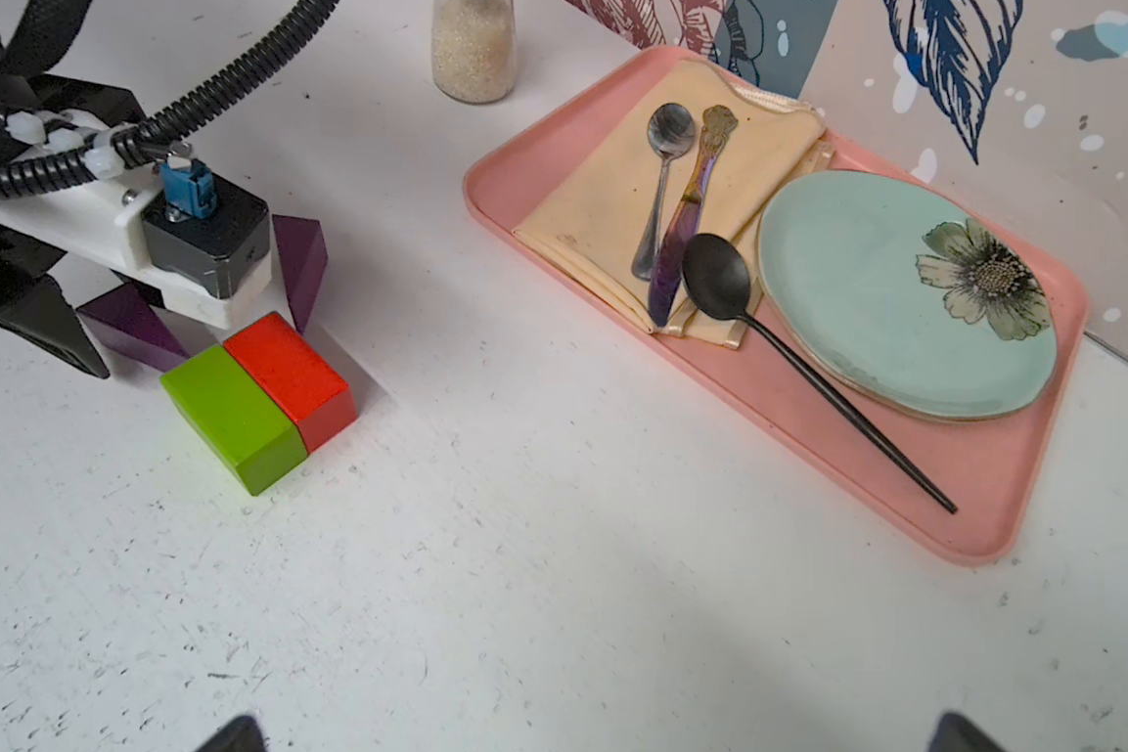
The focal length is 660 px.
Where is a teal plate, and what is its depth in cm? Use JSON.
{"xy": [880, 267], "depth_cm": 45.0}
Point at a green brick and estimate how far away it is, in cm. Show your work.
Position in the image: (254, 438)
Edges: (187, 361), (285, 473)
Size in pixels = sqrt((285 - 187)^2 + (473 - 361)^2) = 149 px
True size ≈ 6.7 cm
Distance = focal length * true size / size in pixels = 660 * 6.7 / 149 = 29.7 cm
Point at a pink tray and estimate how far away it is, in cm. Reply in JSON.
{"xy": [978, 459], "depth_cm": 38.2}
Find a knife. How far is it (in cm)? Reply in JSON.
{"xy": [717, 120], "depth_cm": 51.4}
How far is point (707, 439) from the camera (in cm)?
36.6
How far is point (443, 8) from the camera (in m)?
0.456
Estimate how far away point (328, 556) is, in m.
0.300
